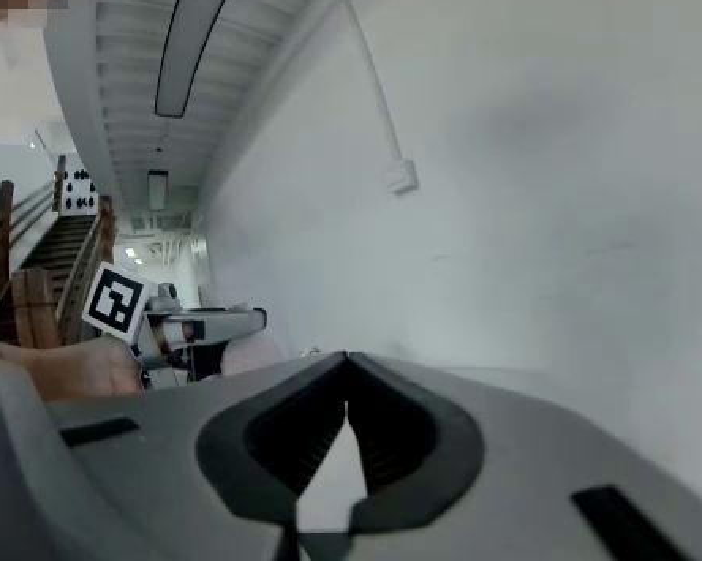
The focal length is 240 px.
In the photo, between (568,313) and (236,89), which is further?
(236,89)

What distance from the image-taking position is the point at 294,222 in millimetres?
1137

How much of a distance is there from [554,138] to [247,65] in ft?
5.93

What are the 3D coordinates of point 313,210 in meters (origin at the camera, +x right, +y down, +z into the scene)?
(-0.165, -0.303, 1.011)

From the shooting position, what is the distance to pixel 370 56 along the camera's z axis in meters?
0.62

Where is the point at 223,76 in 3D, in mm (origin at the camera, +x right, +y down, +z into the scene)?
(-919, -1388, 1174)

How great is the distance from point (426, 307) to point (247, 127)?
5.522 feet

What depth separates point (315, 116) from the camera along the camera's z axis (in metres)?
0.88

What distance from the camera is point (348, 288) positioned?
94.2 centimetres

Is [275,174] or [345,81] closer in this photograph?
[345,81]

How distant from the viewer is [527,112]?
382 mm

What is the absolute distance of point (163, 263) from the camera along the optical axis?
4618 millimetres

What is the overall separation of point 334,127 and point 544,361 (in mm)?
1030

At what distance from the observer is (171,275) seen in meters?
4.85

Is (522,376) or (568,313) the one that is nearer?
(568,313)

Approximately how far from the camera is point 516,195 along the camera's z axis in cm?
46.1

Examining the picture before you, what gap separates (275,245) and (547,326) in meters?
1.27

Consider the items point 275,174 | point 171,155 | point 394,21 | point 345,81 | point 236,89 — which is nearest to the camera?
point 394,21

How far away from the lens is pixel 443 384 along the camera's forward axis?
0.294 feet

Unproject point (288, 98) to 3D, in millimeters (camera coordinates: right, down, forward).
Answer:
(-339, -945, 1007)

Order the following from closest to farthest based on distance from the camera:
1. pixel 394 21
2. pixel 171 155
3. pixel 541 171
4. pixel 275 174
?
pixel 541 171 < pixel 394 21 < pixel 275 174 < pixel 171 155

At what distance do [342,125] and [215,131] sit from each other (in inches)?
70.97

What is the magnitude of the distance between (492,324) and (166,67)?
5.600 feet
